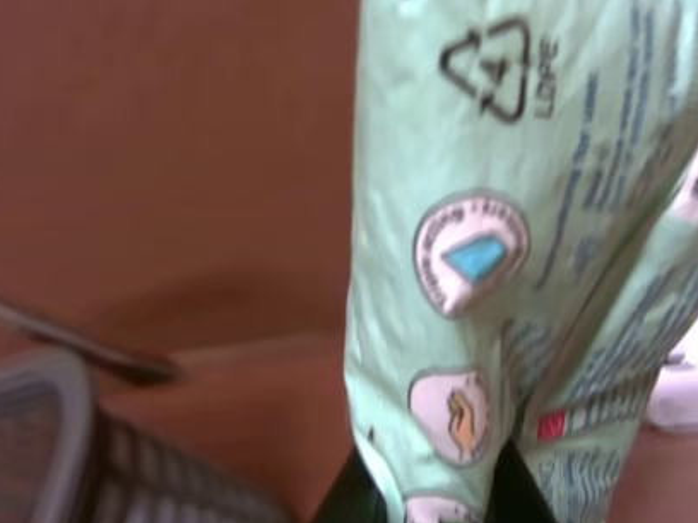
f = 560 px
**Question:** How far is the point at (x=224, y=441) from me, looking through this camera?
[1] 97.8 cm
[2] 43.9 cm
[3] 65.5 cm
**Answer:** [3]

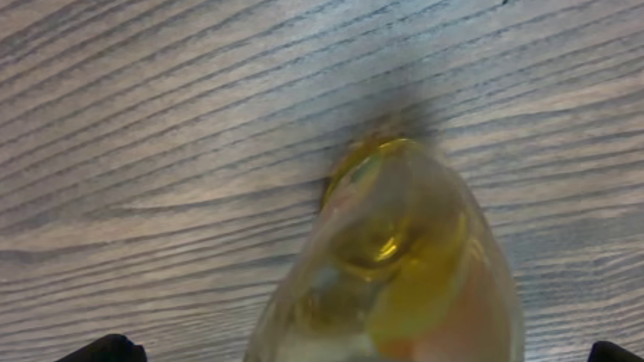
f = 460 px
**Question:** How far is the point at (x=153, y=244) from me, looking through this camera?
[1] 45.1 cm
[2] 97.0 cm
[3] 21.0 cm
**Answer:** [3]

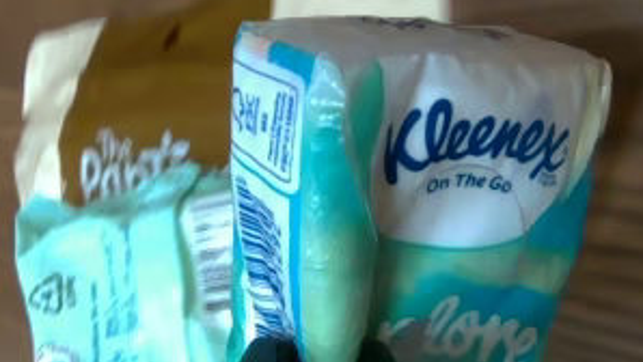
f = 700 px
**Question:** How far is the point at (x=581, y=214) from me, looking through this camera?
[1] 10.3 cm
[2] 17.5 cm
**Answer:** [1]

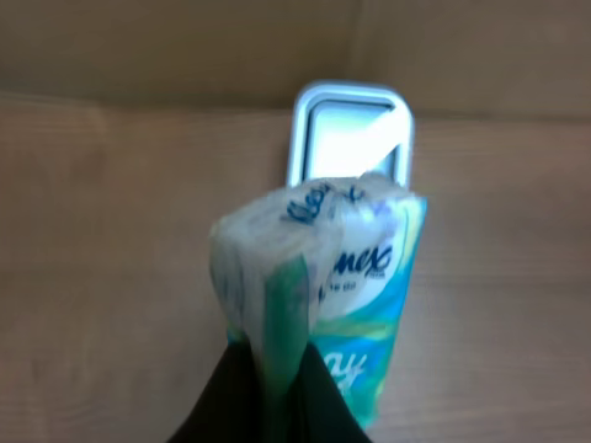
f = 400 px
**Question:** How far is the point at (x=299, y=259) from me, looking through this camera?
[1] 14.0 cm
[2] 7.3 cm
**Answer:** [2]

